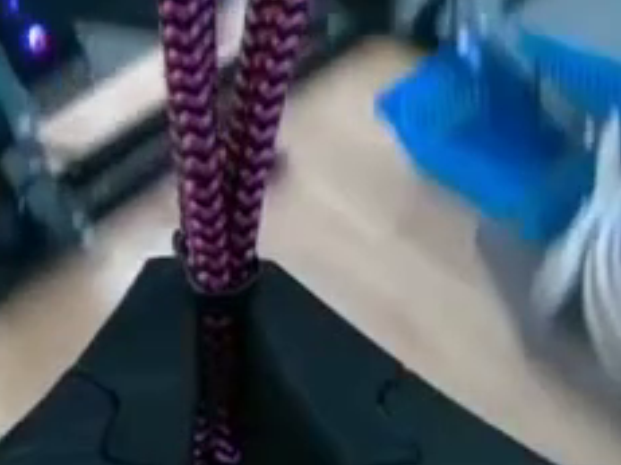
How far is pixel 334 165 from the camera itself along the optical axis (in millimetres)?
678

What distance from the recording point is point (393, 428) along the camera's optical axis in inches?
2.73

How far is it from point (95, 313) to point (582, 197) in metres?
0.34

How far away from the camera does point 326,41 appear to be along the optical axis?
771mm

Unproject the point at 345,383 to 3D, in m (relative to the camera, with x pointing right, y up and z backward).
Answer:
(0.002, -0.012, -0.077)

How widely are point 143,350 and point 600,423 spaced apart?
440 millimetres

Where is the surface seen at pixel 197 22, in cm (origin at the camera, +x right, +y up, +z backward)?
(-1.1, 2.0, -8.2)

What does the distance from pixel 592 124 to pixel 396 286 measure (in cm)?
15.8

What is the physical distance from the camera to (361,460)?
0.07 meters

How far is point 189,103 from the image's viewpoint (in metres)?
0.09

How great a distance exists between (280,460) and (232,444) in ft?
0.06

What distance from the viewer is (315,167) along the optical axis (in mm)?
682

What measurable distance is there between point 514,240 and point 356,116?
0.612ft

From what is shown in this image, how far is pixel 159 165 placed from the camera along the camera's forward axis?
0.72m

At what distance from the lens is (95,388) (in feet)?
0.23

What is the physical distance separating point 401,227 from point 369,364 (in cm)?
53.7

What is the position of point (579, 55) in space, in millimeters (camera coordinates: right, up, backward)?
(169, 116, -598)

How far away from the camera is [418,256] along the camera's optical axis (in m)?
0.59
